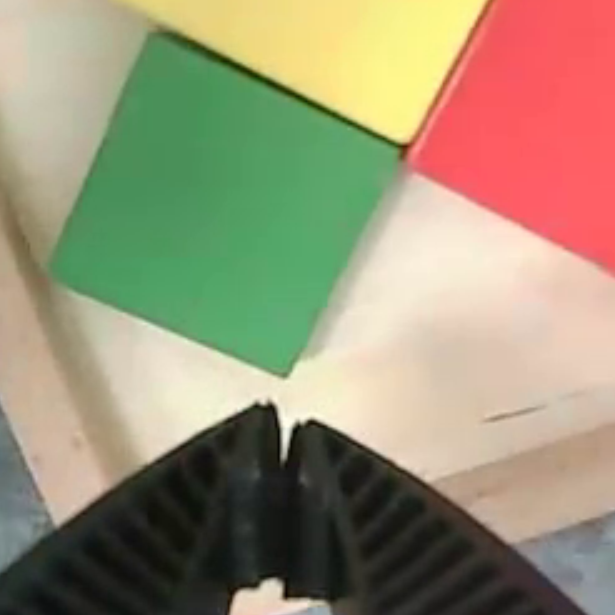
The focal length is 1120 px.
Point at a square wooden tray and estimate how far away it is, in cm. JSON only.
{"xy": [556, 398], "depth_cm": 16.7}
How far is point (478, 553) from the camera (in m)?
0.105
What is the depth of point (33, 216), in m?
0.153
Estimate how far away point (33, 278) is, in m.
0.152
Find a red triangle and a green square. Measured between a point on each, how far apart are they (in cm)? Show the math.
Red triangle: pixel (606, 116), depth ~ 14.9 cm
Green square: pixel (223, 211), depth ~ 14.8 cm
Difference across the image ~ 5.2 cm
Depth difference = 14.9 - 14.8 = 0.1 cm
Total distance = sqrt(difference across the image**2 + depth difference**2) = sqrt(5.2**2 + 0.1**2) = 5.2 cm
